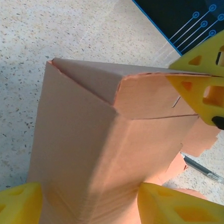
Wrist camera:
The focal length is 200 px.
1. sideways offset the dark stick at (200, 170) vs gripper
16.2 centimeters to the right.
2. What's the range from the camera to the dark stick at (200, 170)?
28.4 centimeters.
